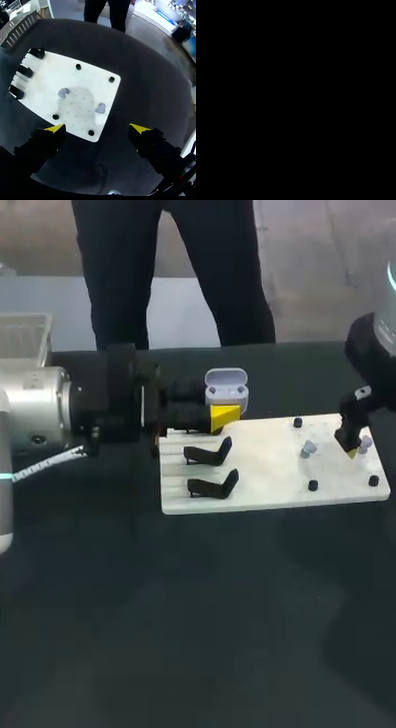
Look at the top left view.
- Distance from the point at column 147, row 52 to the white pegged board seen at column 86, row 73? Round it.
- The Euclidean distance from the white pegged board seen at column 86, row 73 to the point at column 147, row 52 measures 8 inches.
- camera to the point at column 125, row 158 distance pls
Round it.
- Seen from the camera, the point at column 125, row 158 lies at a depth of 7 inches.
- For this image, determine the depth of the point at column 149, row 74. Round it.
- The scene depth at the point at column 149, row 74 is 8 inches.
- Could you tell me how far apart the point at column 128, row 74 and the point at column 143, row 160 really are? Round it.
- The point at column 143, row 160 lies at a distance from the point at column 128, row 74 of about 10 inches.
